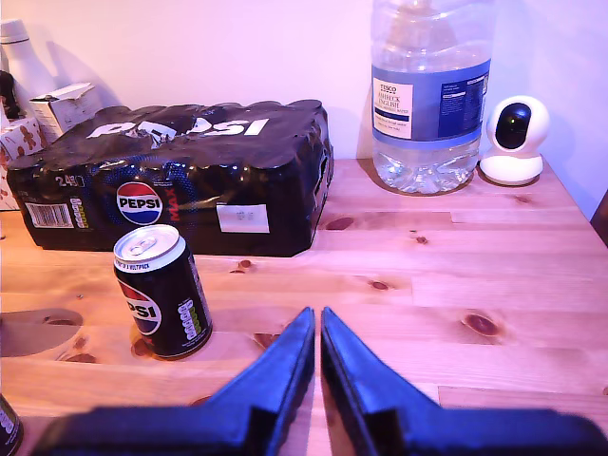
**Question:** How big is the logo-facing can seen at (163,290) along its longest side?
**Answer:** About 12.5 centimeters.

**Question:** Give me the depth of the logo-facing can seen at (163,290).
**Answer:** About 36.0 centimeters.

